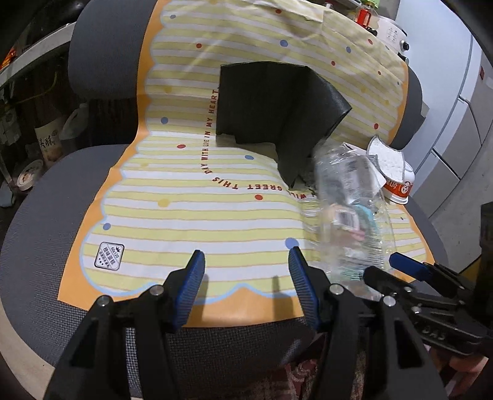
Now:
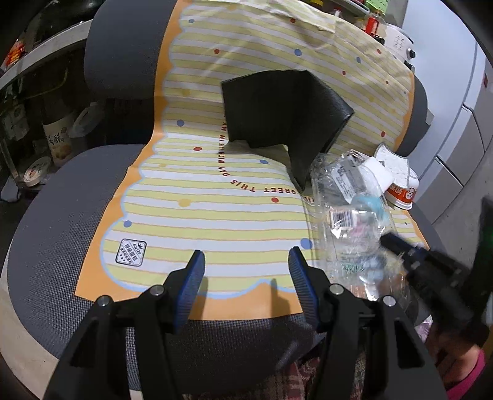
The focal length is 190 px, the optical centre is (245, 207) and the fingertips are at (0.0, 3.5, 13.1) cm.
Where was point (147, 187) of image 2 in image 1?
[128, 187]
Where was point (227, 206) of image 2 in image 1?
[207, 205]
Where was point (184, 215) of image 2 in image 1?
[162, 216]
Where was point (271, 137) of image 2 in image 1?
[260, 131]
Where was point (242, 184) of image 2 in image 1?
[225, 182]
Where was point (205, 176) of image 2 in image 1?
[187, 174]
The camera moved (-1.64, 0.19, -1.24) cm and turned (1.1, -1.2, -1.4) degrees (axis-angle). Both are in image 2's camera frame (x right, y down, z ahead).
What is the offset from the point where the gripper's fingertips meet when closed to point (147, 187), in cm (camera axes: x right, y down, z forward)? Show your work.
Same point in image 1: (128, 187)
Lens distortion: too large to triangulate
Estimated depth: about 22.0 cm
Right of the camera: about -12.6 cm
Down from the camera: about -2.5 cm
From the fingertips = (right, down, depth) - fingertips = (-12.6, -2.5, 22.0) - (0.0, 3.5, 13.1) = (-12.6, -6.0, 8.9) cm
Between the fingers? no
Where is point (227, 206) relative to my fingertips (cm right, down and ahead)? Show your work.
Same point in image 1: (207, 205)
Lens distortion: small
Corrected for the turn = (207, 205) rotated by (-1.1, 1.2, 1.4) degrees = (211, 208)
Parallax in x = 211 - 227 = -16 px
Pixels from centre = 211 - 245 = -34 px
Depth = (focal length * move right - pixels from centre * move ahead) / parallax = (190 * (-1.64) - (-34) * (-1.24)) / (-16) = (-311.6 - 42.16) / (-16) = -353.76 / (-16) = 22.1 cm
Right of the camera = (x - centre x) * depth / focal length = (227 - 245) * 22.1 / 190 = -2.1 cm
Down from the camera = (y - centre y) * depth / focal length = (206 - 207) * 22.1 / 190 = -0.1 cm
From the fingertips = (right, down, depth) - fingertips = (-2.1, -0.1, 22.1) - (0.0, 3.5, 13.1) = (-2.1, -3.6, 9.0) cm
Between the fingers? no
